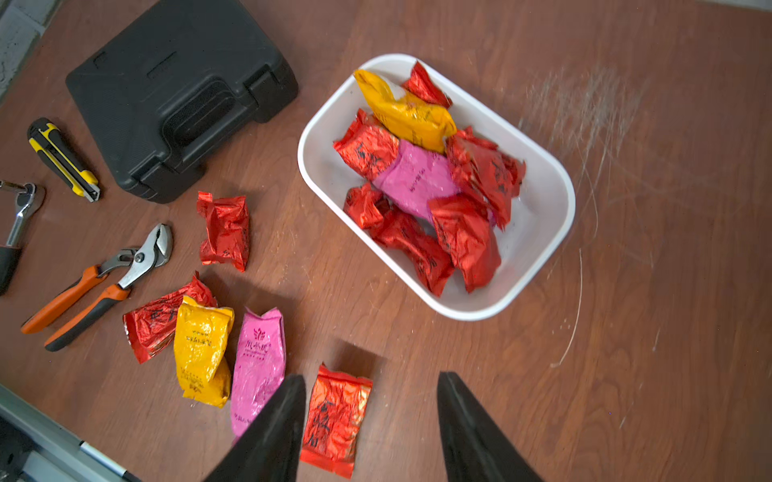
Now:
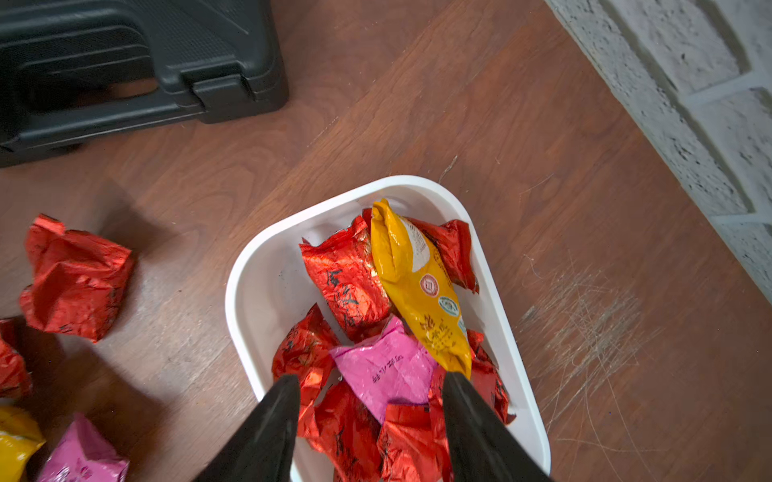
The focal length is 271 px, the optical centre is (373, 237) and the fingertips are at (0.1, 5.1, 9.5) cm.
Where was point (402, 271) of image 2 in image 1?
[388, 101]
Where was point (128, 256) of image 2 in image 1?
[245, 203]
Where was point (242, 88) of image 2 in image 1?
[272, 78]
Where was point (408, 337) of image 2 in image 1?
[417, 148]
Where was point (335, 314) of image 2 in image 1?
[373, 178]
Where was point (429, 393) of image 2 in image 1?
[454, 182]
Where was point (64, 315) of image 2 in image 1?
[223, 244]
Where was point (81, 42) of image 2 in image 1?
[197, 102]
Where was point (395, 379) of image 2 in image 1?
[427, 187]
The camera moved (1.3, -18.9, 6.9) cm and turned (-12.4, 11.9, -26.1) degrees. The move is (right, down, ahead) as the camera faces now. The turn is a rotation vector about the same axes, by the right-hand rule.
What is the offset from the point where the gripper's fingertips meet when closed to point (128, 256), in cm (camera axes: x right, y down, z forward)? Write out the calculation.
In image 1: (245, 203)
Lens distortion: small
With the camera's turn undone = (245, 203) rotated by (12.4, -11.9, 26.1) degrees = (205, 53)
Parallax in y = 53 - 256 = -203 px
Pixels from centre = 53 - 237 = -184 px
Depth = (focal length × move down - pixels from centre × move ahead) / parallax = (271 × (-18.9) - (-184) × 6.9) / (-203) = (-5121.9 - (-1269.6)) / (-203) = -3852.3 / (-203) = 19.0 cm
Right of the camera = (x - centre x) × depth / focal length = (128 - 373) × 19.0 / 271 = -17.2 cm
Down from the camera = (y - centre y) × depth / focal length = (256 - 237) × 19.0 / 271 = 1.3 cm
Offset = (right, down, depth) - fingertips = (-17.2, 1.3, 19.0) - (0.1, 5.1, 9.5) = (-17.3, -3.8, 9.5) cm
Would the fingertips close on that exact spot? no
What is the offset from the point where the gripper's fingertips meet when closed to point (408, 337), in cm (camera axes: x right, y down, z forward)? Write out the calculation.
In image 1: (417, 148)
Lens distortion: small
With the camera's turn undone = (417, 148) rotated by (12.4, -11.9, 26.1) degrees = (414, 101)
Parallax in y = 101 - 337 = -236 px
Pixels from centre = 101 - 237 = -136 px
Depth = (focal length × move down - pixels from centre × move ahead) / parallax = (271 × (-18.9) - (-136) × 6.9) / (-236) = (-5121.9 - (-938.4)) / (-236) = -4183.5 / (-236) = 17.7 cm
Right of the camera ≈ 2.3 cm
Down from the camera ≈ 6.1 cm
Offset = (right, down, depth) - fingertips = (2.3, 6.1, 17.7) - (0.1, 5.1, 9.5) = (2.2, 1.0, 8.2) cm
Would the fingertips close on that exact spot? no
